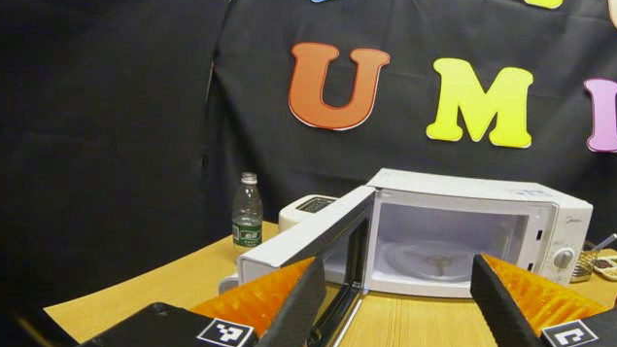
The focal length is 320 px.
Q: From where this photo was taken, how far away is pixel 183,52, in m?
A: Around 0.841 metres.
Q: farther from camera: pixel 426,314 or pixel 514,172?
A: Pixel 514,172 is farther.
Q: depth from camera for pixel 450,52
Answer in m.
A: That's 0.838 metres.
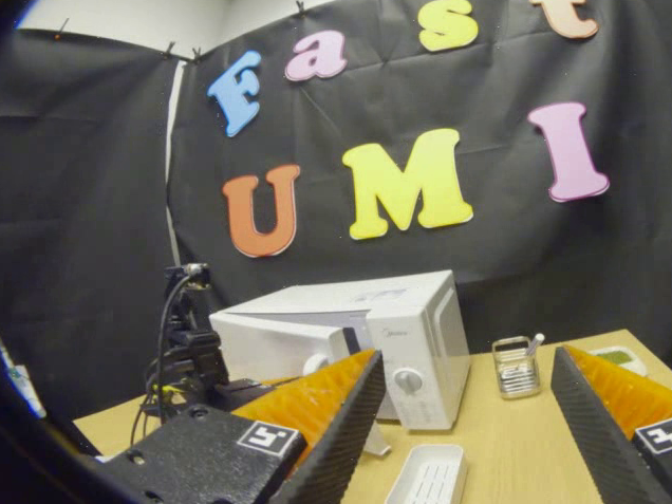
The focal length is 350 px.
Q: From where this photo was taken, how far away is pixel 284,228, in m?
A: Around 1.070 metres.
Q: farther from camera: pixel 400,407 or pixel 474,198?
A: Pixel 474,198 is farther.
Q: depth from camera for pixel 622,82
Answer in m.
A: That's 0.567 metres.
